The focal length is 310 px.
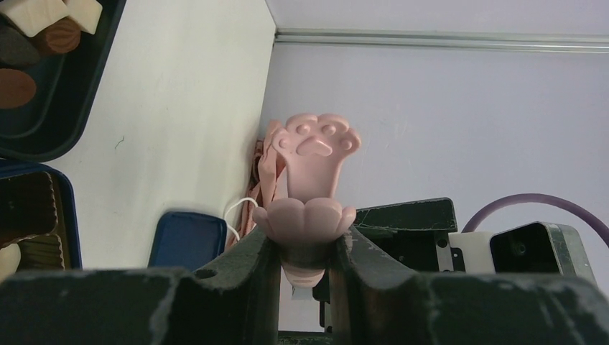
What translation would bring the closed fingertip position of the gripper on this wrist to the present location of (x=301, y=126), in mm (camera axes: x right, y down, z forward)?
(-1, -34, -49)

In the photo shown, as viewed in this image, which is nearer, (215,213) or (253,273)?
(253,273)

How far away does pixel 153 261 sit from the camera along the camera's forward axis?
379mm

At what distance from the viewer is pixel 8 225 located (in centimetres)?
19.7

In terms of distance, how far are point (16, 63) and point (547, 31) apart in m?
0.916

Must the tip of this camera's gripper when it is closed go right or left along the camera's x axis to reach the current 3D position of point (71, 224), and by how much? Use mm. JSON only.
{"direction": "left", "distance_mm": 160}

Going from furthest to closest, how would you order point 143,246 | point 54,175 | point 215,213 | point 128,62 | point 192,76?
point 215,213
point 192,76
point 143,246
point 128,62
point 54,175

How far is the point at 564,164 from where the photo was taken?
26.00 inches

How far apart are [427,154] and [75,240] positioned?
0.664m

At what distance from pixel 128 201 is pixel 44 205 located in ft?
0.439

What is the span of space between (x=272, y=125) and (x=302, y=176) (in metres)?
0.588

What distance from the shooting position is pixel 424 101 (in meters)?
0.732

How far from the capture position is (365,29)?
75.5 centimetres

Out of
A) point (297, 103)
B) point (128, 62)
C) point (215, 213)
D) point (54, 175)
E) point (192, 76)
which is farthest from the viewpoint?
point (297, 103)

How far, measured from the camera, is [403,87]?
2.449 feet

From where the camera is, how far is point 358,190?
72.1cm

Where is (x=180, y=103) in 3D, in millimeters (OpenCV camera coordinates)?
(-169, -91, 405)

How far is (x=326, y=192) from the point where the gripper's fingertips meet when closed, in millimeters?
48

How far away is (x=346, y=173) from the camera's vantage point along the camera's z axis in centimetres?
73.3

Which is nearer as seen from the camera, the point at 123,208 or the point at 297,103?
the point at 123,208

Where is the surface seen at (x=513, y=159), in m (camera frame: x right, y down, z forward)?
(0.448, -0.030, 0.678)

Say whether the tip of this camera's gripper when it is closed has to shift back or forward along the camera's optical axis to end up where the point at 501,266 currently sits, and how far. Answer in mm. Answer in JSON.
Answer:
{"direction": "forward", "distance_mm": 40}

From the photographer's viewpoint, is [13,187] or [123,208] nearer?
[13,187]

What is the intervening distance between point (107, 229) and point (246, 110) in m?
0.368

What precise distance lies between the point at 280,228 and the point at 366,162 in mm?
648

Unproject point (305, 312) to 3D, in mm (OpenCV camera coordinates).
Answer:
(-9, 311, 693)

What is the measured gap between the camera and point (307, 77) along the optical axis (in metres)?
0.793
